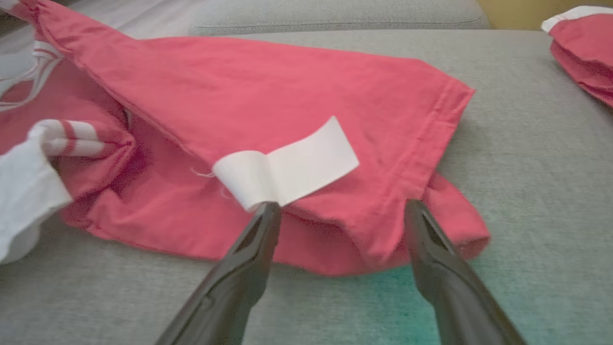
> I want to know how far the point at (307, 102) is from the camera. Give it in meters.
0.178 m
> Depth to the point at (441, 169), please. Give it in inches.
6.2 in
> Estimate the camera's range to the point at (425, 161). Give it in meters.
0.142 m
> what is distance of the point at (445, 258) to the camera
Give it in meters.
0.076 m
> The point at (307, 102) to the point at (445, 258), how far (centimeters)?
12.5 cm
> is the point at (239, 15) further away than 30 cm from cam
yes
